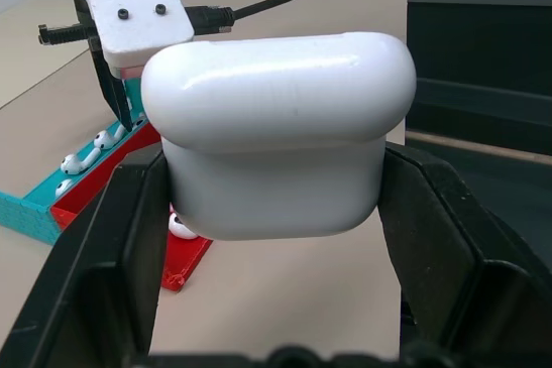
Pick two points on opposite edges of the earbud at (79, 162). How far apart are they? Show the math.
Actual size: about 2.5 cm
Edge pixels: (60, 168), (97, 157)
Apparent size = sqrt((97 - 60)^2 + (168 - 157)^2) = 39 px
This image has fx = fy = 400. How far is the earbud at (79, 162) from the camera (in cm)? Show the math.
Depth = focal length * actual size / apparent size = 400 * 2.5 / 39 = 25.6 cm
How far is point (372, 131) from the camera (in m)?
0.074
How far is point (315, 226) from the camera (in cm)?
9.2
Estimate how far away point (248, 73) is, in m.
0.071
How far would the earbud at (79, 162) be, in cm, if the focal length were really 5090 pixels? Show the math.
Depth = focal length * actual size / apparent size = 5090 * 2.5 / 39 = 326.3 cm
